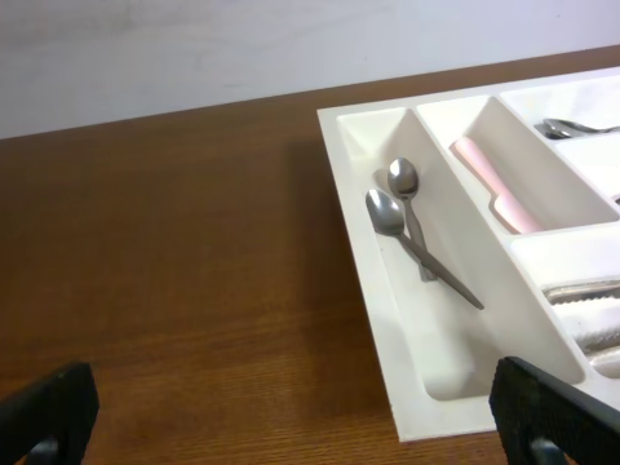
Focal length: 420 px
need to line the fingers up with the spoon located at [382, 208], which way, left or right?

right

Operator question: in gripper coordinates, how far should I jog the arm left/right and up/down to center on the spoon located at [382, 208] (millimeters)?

right by 70 / down by 60

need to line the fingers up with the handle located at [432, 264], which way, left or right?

right

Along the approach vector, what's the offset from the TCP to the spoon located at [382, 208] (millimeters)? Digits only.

245

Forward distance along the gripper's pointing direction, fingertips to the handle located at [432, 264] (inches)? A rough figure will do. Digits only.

8

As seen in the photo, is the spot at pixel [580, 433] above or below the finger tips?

below

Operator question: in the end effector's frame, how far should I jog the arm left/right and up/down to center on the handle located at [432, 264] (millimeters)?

right by 100 / down by 85

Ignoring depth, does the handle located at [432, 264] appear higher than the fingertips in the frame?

yes

